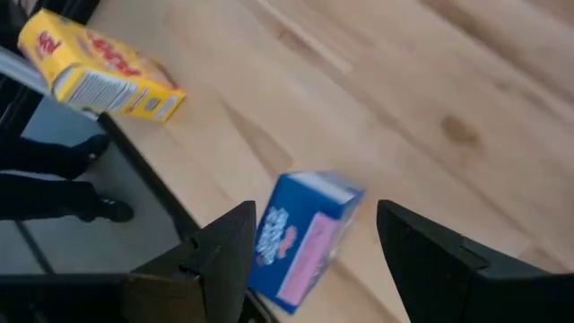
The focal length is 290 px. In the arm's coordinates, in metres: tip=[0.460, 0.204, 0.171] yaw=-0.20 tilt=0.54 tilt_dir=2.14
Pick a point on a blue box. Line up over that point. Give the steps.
Blue box: pixel (300, 242)
Spot straight below the gripper: (377, 185)
Error right in the picture: about -0.026 m
Error up in the picture: about -0.026 m
Picture right, in the arm's axes = (cos(yaw), sin(yaw)) = (cos(-0.20), sin(-0.20)) = (0.980, -0.199)
Picture up, in the arm's axes = (-sin(yaw), cos(yaw)) = (0.199, 0.980)
Move = error right * picture right + error up * picture up = -0.026 * (0.980, -0.199) + (-0.026) * (0.199, 0.980) = (-0.031, -0.020) m
Goal = tip + move = (0.460, 0.204) + (-0.031, -0.020) = (0.429, 0.184) m
Distance to move = sqrt((-0.031)^2 + (-0.020)^2) = 0.037 m
Lined up before the move (within 0.02 m)? 0.037 >= 0.02, so no
